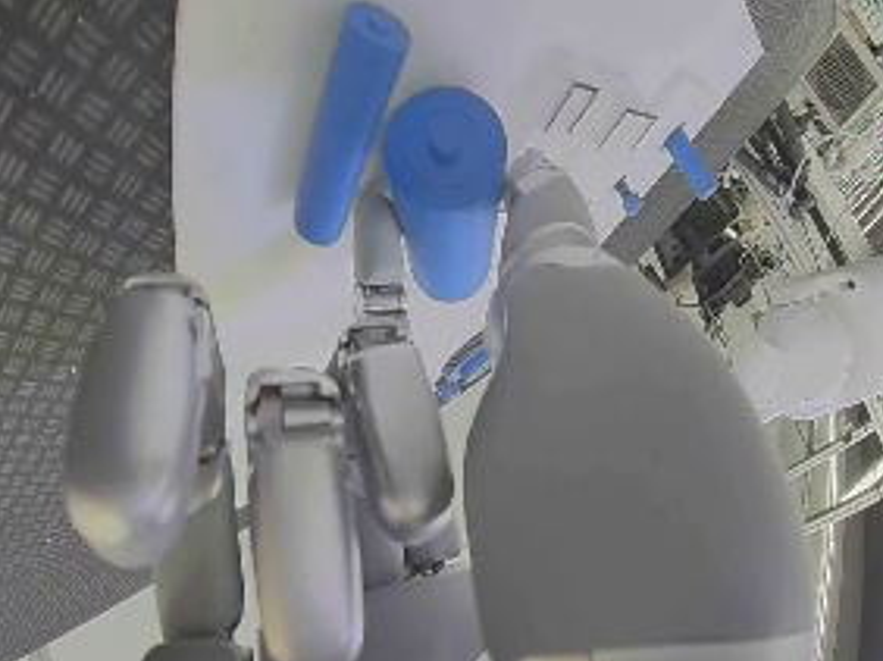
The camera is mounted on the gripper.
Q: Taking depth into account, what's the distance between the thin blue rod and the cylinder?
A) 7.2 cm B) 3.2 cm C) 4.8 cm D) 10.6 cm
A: B)
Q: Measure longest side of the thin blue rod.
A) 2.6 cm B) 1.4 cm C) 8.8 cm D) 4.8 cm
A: D)
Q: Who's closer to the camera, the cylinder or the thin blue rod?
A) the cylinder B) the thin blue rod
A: B)
